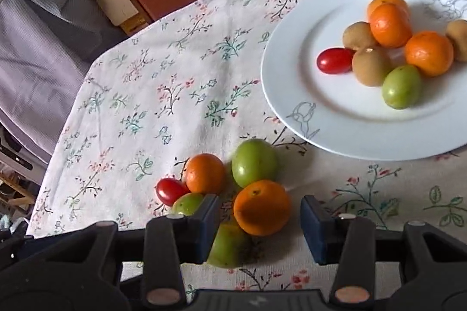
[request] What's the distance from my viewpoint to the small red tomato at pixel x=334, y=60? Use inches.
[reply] 8.8 in
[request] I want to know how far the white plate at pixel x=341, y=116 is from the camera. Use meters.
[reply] 0.205 m
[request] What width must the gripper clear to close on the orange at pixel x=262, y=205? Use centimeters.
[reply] 3.2 cm
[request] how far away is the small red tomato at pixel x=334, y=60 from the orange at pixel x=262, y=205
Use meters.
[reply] 0.117 m
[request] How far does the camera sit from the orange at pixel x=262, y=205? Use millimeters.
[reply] 171 mm
